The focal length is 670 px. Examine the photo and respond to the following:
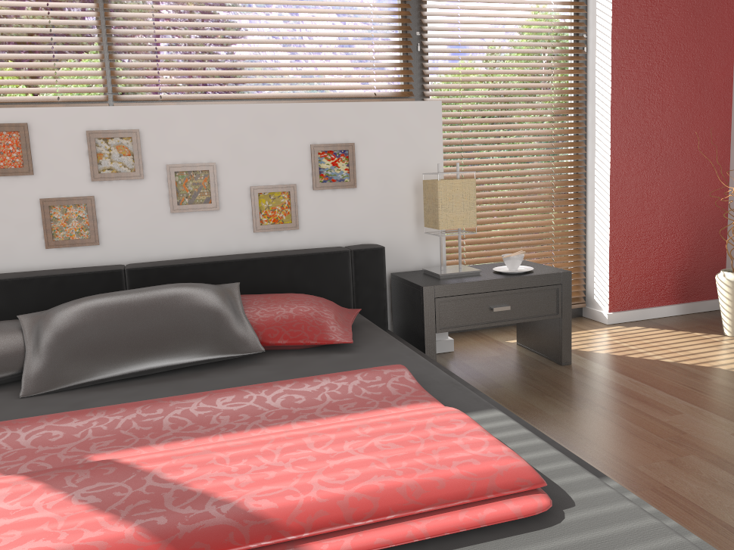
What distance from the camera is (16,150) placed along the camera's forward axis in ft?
8.58

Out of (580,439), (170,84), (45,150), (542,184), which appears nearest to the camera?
(580,439)

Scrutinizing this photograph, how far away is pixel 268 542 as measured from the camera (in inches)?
41.9

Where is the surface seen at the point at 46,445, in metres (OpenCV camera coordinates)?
(-0.71, 0.38, 1.50)

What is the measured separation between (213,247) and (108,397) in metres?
1.10

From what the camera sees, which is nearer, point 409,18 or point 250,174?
point 250,174

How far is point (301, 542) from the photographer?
108cm

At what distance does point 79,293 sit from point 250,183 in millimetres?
820

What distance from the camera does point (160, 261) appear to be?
2721mm

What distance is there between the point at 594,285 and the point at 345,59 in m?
1.85

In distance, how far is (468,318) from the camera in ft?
9.24

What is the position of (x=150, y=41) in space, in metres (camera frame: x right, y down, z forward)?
(-0.95, -1.02, 2.95)

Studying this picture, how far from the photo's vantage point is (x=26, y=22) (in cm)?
280

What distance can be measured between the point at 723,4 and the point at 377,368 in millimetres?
3088

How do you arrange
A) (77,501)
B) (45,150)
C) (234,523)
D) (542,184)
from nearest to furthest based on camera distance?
(234,523)
(77,501)
(45,150)
(542,184)

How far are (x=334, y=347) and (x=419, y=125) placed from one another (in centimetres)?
128

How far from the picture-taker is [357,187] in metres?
3.04

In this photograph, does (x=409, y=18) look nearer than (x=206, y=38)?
No

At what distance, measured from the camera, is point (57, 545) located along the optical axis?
3.43 ft

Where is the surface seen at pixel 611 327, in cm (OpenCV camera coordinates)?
(131, 28, 359)

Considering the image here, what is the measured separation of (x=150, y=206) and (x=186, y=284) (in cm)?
66

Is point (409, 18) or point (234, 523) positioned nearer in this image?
point (234, 523)

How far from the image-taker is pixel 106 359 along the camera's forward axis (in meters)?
2.01
